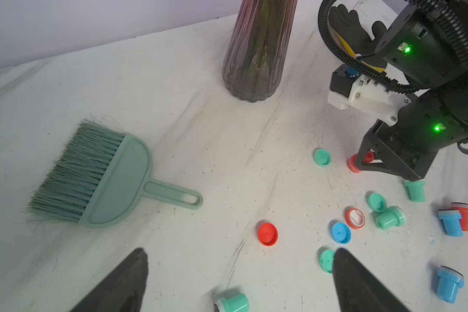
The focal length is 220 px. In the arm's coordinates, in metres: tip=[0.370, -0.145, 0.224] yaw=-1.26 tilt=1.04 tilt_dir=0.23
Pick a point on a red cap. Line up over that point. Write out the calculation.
Red cap: at (267, 234)
Going straight down, the gripper lands at: (219, 275)
Gap right in the picture ≈ 0.061 m
Gap up in the picture ≈ 0.045 m
Picture right, in the arm's axes = (cos(yaw), sin(yaw)) = (cos(-1.26), sin(-1.26)) = (0.306, -0.952)
Picture up, in the arm's axes = (-sin(yaw), cos(yaw)) = (0.952, 0.306)
Move = gap right · picture right + gap up · picture up = 0.061 · (0.306, -0.952) + 0.045 · (0.952, 0.306) = (0.062, -0.044) m
New position = tip + move = (0.370, -0.145) + (0.062, -0.044) = (0.432, -0.189) m
Distance to move = √(0.062² + (-0.044)²) = 0.076 m
Lined up before moving (within 0.02 m)? 0.076 ≥ 0.02, so no
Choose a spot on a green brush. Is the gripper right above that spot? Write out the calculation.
Green brush: at (102, 179)
Going straight down, the gripper lands at: (219, 275)
Gap right in the picture ≈ -0.156 m
Gap up in the picture ≈ 0.099 m
Picture right, in the arm's axes = (cos(yaw), sin(yaw)) = (cos(-1.26), sin(-1.26)) = (0.306, -0.952)
Picture up, in the arm's axes = (-sin(yaw), cos(yaw)) = (0.952, 0.306)
Move = gap right · picture right + gap up · picture up = -0.156 · (0.306, -0.952) + 0.099 · (0.952, 0.306) = (0.047, 0.179) m
New position = tip + move = (0.370, -0.145) + (0.047, 0.179) = (0.417, 0.034) m
Distance to move = √(0.047² + 0.179²) = 0.185 m
Lined up (within 0.02 m)? 0.185 ≥ 0.02, so no
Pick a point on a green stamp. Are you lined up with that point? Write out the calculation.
Green stamp: at (233, 310)
Going straight down, the gripper lands at: (219, 275)
Gap right in the picture ≈ 0.015 m
Gap up in the picture ≈ -0.031 m
Picture right, in the arm's axes = (cos(yaw), sin(yaw)) = (cos(-1.26), sin(-1.26)) = (0.306, -0.952)
Picture up, in the arm's axes = (-sin(yaw), cos(yaw)) = (0.952, 0.306)
Move = gap right · picture right + gap up · picture up = 0.015 · (0.306, -0.952) + (-0.031) · (0.952, 0.306) = (-0.025, -0.024) m
New position = tip + move = (0.370, -0.145) + (-0.025, -0.024) = (0.345, -0.169) m
Distance to move = √((-0.025)² + (-0.024)²) = 0.035 m
Lined up (within 0.02 m)? 0.035 ≥ 0.02, so no
